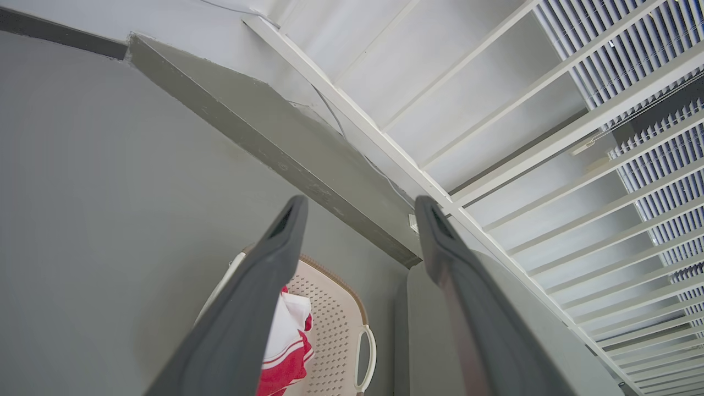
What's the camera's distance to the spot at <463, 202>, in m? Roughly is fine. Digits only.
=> 0.95
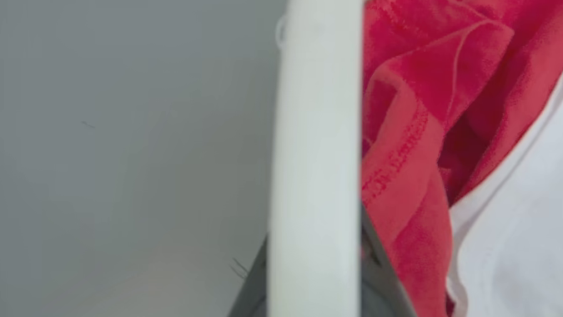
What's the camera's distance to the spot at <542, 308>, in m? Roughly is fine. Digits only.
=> 0.14
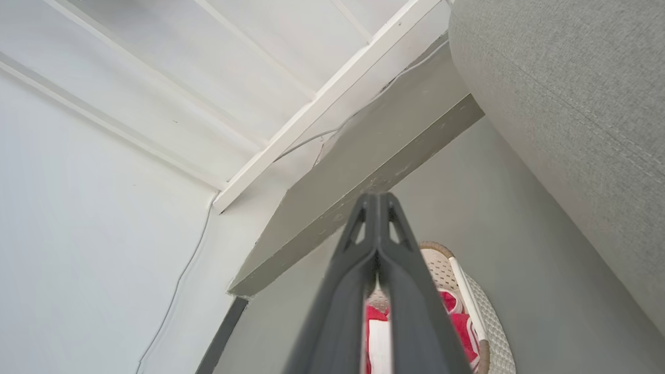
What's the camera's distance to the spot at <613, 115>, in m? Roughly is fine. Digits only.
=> 0.18
